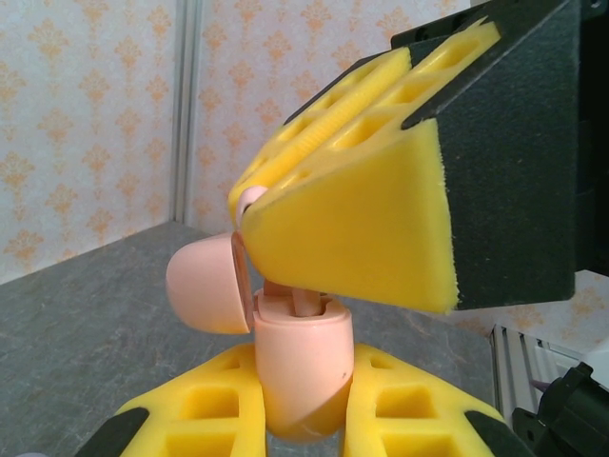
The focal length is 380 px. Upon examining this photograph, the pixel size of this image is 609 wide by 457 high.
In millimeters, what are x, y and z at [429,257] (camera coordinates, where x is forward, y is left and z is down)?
(62, -22, 5)

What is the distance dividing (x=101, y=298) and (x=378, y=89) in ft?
1.932

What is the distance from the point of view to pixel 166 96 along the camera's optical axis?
2.572ft

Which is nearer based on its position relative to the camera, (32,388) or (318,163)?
(318,163)

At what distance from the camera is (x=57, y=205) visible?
2.076 feet

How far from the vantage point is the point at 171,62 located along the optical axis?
30.17 inches

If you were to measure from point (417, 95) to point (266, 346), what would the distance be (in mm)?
55

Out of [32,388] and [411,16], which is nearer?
[32,388]

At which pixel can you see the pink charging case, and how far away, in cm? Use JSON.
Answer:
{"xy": [306, 367], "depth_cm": 6.7}

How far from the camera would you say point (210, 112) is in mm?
809

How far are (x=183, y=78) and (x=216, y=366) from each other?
0.815 m

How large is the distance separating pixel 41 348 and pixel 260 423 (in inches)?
20.44

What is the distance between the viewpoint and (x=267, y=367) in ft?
0.226

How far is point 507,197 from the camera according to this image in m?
0.063

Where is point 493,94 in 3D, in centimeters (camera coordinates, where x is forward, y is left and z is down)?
(5.7, -3.0, -2.1)

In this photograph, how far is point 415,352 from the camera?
0.575m

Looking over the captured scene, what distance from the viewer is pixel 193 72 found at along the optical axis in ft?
2.562

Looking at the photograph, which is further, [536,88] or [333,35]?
[333,35]
